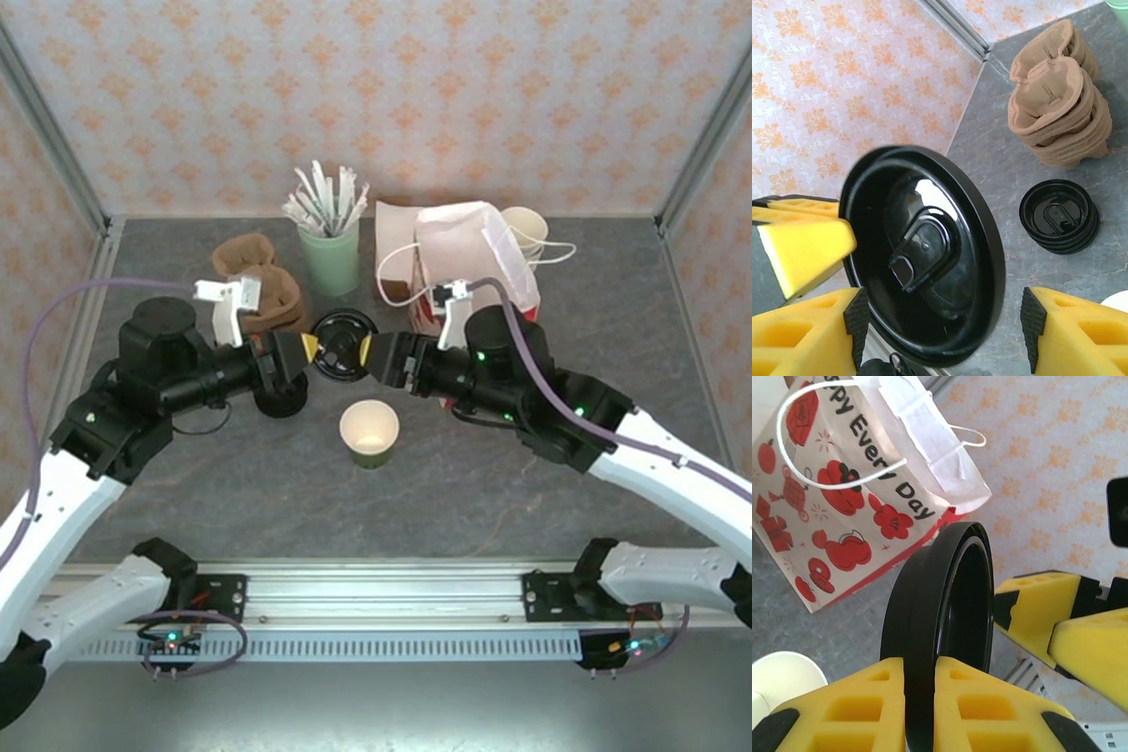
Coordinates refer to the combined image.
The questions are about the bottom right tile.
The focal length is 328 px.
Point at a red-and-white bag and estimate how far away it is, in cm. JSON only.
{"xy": [835, 519], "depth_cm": 34.8}
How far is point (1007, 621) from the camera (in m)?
0.18
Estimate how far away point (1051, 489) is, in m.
0.73
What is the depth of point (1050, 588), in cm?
18.4
